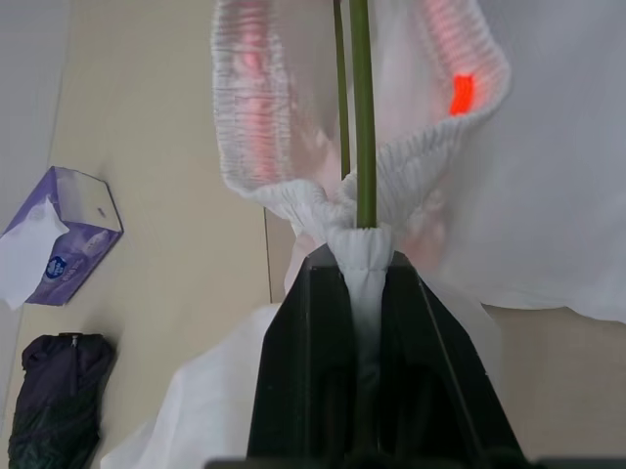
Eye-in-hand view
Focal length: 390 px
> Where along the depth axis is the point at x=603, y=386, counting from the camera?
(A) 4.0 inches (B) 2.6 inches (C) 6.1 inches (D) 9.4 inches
(C)
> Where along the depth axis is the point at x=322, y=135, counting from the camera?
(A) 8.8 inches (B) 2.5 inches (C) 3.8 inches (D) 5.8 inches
(D)
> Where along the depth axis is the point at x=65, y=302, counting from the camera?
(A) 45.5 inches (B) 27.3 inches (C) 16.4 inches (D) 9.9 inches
(C)
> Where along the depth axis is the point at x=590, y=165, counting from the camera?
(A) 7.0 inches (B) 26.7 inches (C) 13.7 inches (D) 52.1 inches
(A)
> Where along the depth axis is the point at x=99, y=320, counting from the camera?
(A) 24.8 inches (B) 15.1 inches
(B)
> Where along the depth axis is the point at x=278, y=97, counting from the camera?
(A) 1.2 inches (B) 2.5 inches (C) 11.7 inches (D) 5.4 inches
(D)
